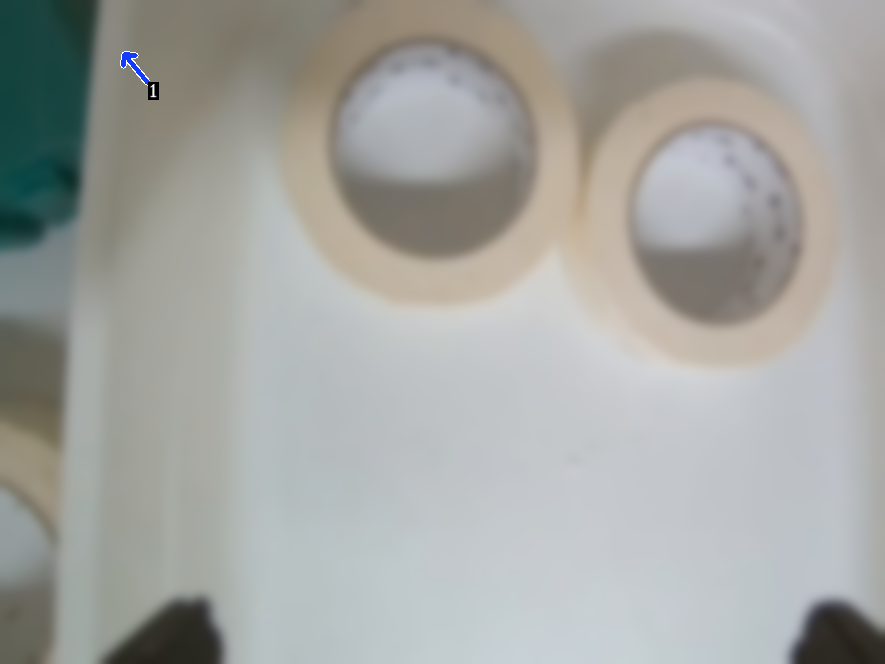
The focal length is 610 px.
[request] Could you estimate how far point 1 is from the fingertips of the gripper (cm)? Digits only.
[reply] 17.2
